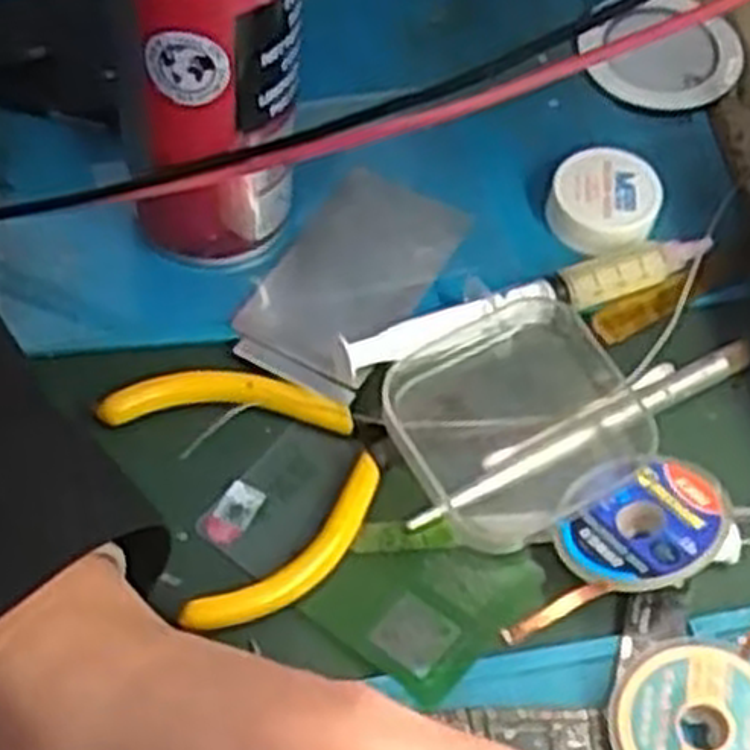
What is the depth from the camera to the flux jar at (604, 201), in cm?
36.9
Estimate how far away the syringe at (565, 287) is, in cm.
35.0
